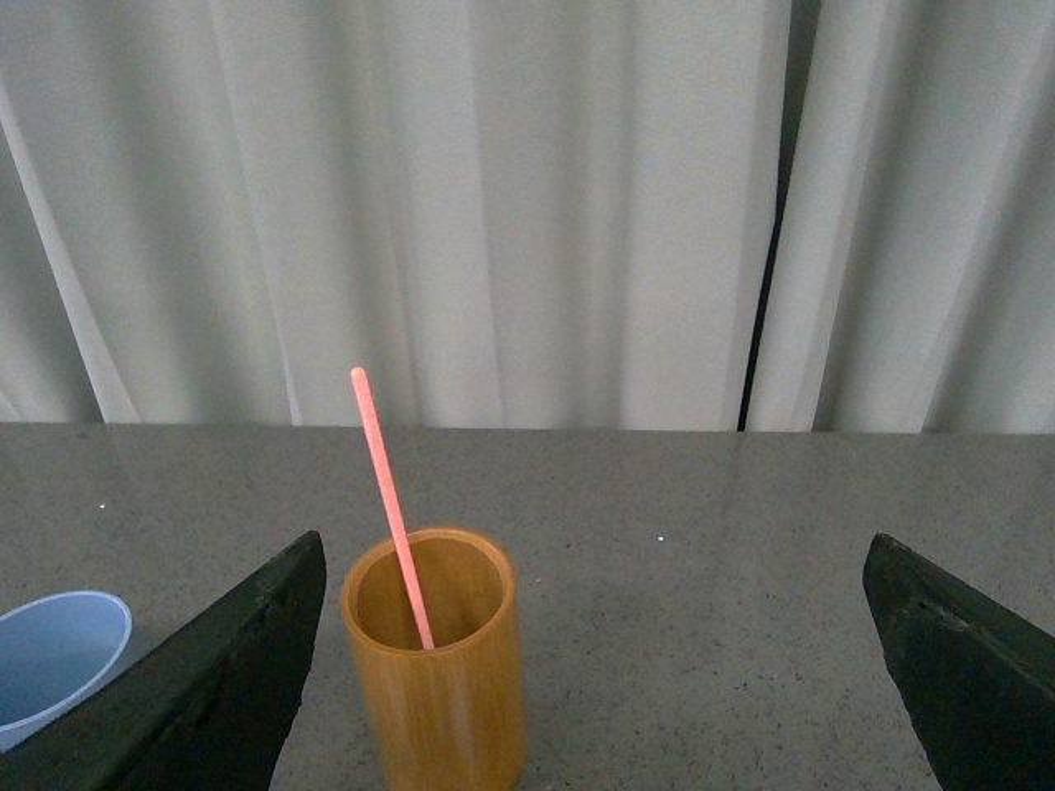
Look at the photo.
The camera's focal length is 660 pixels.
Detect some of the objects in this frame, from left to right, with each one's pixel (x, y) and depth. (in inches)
1. blue cup: [56, 651], 13.1 in
2. pink straw: [360, 383], 12.4 in
3. orange cup: [450, 716], 11.2 in
4. white curtain: [553, 213], 22.2 in

